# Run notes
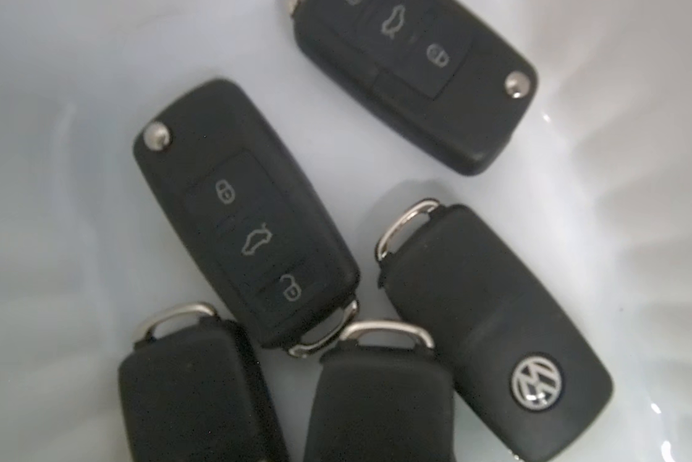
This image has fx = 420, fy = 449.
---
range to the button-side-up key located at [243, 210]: 4.0 inches
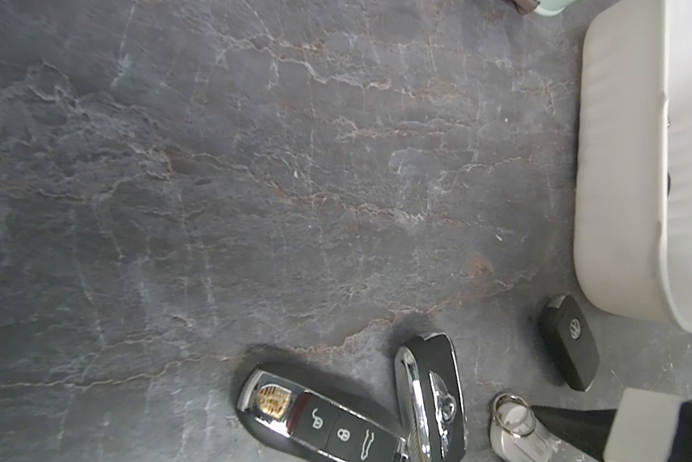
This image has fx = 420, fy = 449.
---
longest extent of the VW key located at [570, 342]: 2.5 inches
